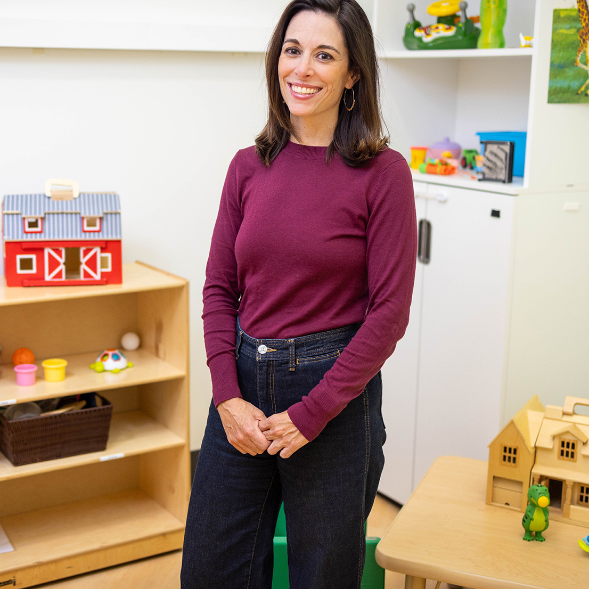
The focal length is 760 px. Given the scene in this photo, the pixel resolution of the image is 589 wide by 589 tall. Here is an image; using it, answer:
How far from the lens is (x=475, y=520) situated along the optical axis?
1772 millimetres

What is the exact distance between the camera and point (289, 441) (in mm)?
1327

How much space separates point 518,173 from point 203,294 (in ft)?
4.77

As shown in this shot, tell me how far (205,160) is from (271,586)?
4.97ft

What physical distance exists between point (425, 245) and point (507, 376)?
525mm

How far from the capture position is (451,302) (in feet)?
8.26

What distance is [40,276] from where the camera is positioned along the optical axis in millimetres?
2282

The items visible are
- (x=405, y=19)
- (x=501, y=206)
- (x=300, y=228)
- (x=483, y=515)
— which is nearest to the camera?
(x=300, y=228)

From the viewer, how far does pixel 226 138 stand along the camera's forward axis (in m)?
2.70

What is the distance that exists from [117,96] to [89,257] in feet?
1.88

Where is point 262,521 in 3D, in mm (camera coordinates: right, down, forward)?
(-60, 433, 1454)

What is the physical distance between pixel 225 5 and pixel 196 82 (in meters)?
0.28

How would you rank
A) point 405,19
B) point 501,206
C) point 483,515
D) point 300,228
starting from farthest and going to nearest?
point 405,19
point 501,206
point 483,515
point 300,228

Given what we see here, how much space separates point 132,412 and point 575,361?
5.06 ft

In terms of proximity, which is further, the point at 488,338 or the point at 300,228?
the point at 488,338

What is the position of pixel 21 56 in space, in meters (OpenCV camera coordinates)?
(-0.84, -0.73, 2.33)

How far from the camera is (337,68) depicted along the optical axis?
4.45 ft

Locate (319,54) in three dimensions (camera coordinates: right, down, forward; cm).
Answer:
(5, -43, 136)

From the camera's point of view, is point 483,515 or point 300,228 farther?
point 483,515

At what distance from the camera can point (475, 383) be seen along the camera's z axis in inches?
97.0

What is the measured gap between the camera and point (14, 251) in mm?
2241

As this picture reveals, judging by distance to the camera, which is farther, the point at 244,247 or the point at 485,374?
the point at 485,374

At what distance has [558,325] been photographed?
244 cm
